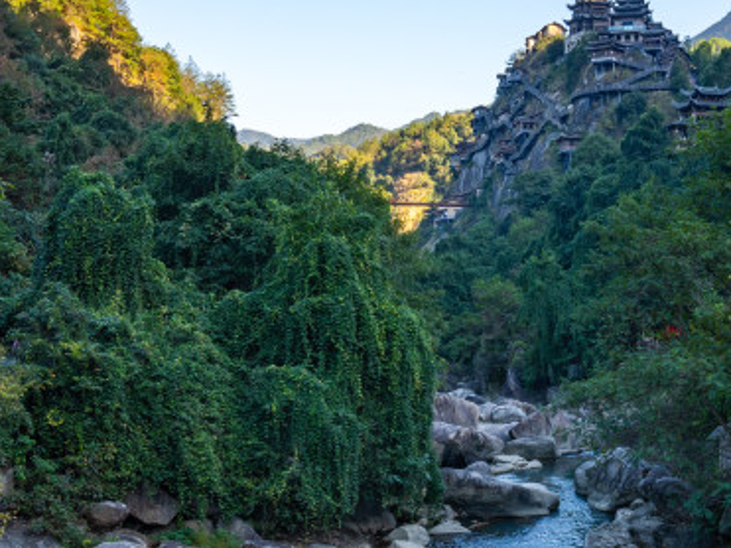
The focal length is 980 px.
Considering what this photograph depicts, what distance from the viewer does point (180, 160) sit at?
1429 inches

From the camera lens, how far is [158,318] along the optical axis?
27.1 meters

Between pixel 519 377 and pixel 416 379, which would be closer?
pixel 416 379

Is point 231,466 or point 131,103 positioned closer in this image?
point 231,466

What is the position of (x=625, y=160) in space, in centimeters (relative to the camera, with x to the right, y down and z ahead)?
(1681, -736, 6167)

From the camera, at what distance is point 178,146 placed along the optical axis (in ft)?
119

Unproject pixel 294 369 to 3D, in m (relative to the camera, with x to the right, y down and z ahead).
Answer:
(-1.80, 2.52, 26.36)

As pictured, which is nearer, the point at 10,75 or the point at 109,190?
the point at 109,190

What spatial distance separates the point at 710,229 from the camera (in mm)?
22806

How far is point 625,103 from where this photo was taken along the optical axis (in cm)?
7497

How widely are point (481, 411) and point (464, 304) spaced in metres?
16.3

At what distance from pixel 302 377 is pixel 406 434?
12.4 feet

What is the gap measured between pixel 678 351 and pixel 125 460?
12866 millimetres

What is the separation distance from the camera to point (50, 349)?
2333cm

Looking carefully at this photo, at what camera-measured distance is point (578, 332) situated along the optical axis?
46722 millimetres

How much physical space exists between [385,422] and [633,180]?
114 feet

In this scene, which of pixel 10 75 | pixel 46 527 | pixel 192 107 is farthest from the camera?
pixel 192 107

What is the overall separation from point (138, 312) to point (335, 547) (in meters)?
8.05

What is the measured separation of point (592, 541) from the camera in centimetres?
2548

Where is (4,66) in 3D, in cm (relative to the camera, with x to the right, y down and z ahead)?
(-1518, -890, 4485)

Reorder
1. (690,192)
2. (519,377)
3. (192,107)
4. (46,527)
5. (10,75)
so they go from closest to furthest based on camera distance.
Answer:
(46,527), (690,192), (10,75), (519,377), (192,107)

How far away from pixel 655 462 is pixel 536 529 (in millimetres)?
4664

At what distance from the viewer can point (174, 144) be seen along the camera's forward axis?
36371 millimetres
